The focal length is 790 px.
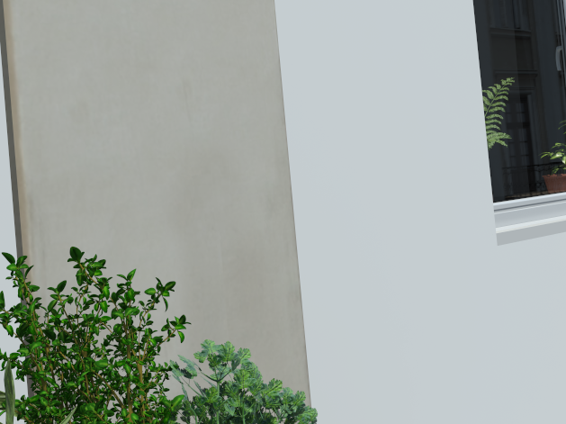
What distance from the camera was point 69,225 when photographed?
151 cm

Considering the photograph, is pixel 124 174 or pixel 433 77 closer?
pixel 124 174

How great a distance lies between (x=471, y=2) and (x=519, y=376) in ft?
3.83

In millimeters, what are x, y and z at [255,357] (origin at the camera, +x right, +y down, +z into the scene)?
(-62, 319, 1773)

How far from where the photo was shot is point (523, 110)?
2.80 meters

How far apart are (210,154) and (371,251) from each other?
62 centimetres

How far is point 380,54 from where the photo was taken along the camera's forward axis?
2.17 m

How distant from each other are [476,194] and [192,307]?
1095 mm

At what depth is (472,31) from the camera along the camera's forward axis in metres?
2.42

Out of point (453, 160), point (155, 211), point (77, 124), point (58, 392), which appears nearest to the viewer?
point (58, 392)

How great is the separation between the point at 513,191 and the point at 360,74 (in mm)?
907

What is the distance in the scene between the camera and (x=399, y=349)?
218cm

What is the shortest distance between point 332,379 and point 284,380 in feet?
0.80

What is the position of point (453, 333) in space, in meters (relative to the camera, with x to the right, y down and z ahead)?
(0.49, 0.35, 2.32)

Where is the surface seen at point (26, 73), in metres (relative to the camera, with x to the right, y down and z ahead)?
(-0.48, -0.26, 1.46)

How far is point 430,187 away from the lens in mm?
2280

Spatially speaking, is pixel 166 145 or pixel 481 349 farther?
pixel 481 349

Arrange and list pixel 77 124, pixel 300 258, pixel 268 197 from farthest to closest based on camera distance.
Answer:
pixel 300 258 > pixel 268 197 > pixel 77 124

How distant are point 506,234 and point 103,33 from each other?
4.83 ft

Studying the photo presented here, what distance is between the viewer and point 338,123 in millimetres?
2066

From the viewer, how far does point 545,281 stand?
8.57 feet

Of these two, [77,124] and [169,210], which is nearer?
[77,124]

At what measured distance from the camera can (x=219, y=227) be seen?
5.64 ft
